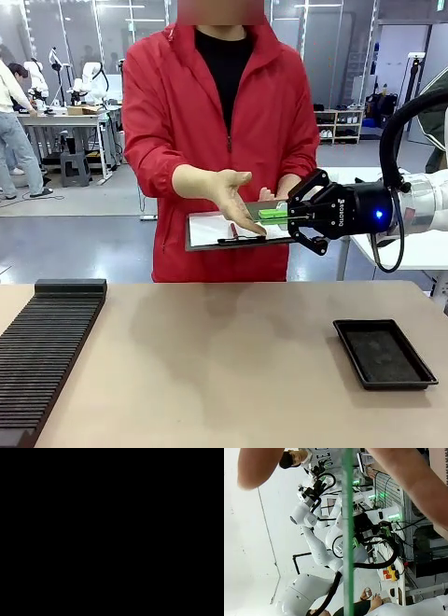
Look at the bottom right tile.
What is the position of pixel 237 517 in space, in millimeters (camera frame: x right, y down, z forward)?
(-1992, -322, 5045)

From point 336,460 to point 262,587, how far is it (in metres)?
3.50

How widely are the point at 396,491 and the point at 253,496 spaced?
375.4 centimetres

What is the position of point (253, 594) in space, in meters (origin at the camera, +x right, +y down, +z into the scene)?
(-1.656, 1.232, 4.961)

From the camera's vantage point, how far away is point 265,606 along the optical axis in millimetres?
4527

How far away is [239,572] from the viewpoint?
541.3cm

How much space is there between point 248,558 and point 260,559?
0.27 m

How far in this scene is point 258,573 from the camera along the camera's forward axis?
5491 mm

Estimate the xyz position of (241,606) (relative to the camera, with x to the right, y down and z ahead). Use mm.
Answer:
(-1799, 1386, 4580)

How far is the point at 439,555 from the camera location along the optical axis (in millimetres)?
1910

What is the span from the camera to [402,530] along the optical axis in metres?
1.81

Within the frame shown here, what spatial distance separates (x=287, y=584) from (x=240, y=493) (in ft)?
6.77

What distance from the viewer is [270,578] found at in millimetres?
5525

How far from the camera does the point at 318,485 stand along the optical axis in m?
1.66

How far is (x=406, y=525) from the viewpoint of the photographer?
1.74 m

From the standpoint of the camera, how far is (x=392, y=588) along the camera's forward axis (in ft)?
7.07
